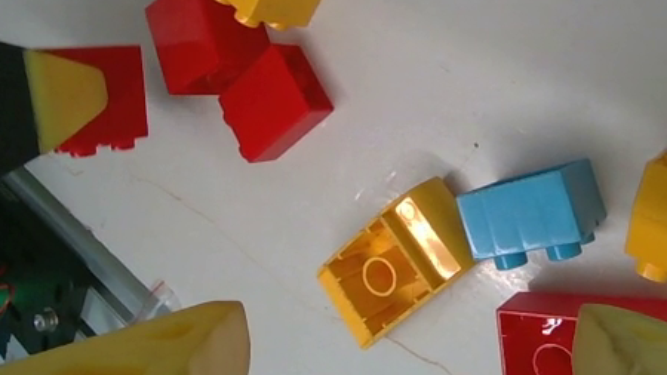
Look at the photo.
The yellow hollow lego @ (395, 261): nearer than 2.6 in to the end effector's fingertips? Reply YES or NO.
NO.
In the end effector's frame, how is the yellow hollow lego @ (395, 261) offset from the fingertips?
Left: 0.2 in, down: 2.2 in and forward: 3.2 in.
